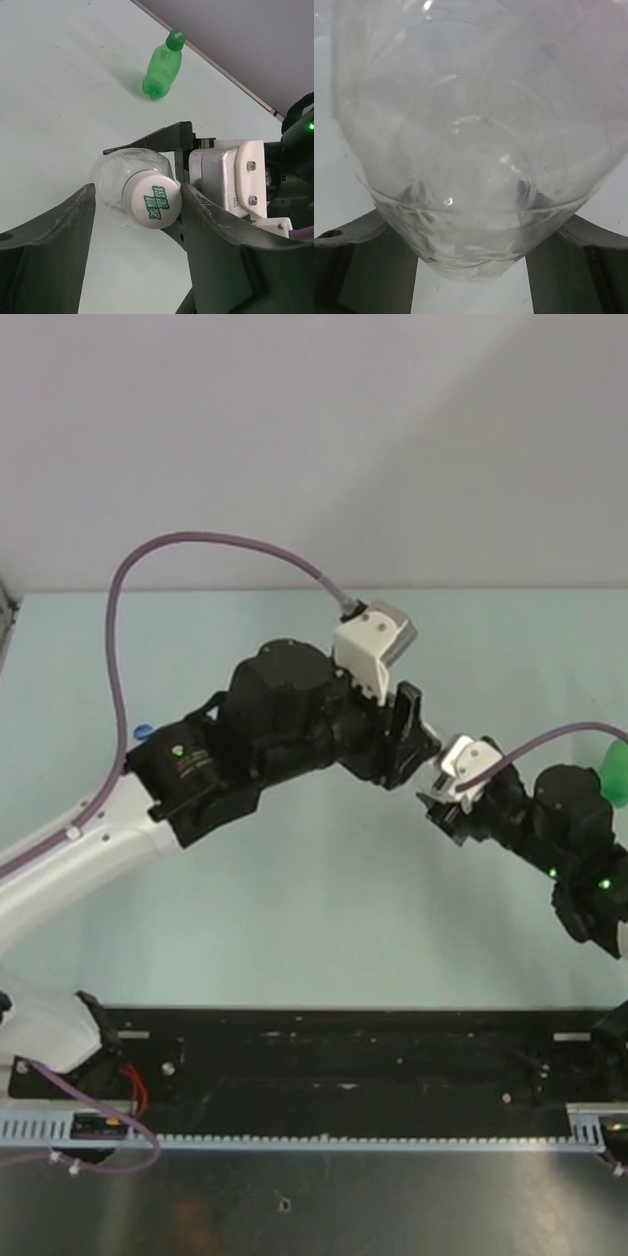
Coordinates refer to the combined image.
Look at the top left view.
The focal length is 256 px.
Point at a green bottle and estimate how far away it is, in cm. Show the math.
Location: (162, 67)
Opposite edges: (150, 58), (179, 70)
Apparent span = √((179 - 150)² + (70 - 58)²) = 31 px
True span ≈ 5.9 cm
Distance from the camera = focal length × true span / apparent span = 256 × 5.9 / 31 = 48.7 cm
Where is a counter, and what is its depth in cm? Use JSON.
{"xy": [27, 98], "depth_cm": 50.3}
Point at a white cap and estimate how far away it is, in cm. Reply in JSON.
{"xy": [152, 205], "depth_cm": 13.6}
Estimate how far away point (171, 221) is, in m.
0.140
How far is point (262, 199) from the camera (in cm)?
15.1
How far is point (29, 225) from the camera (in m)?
0.087
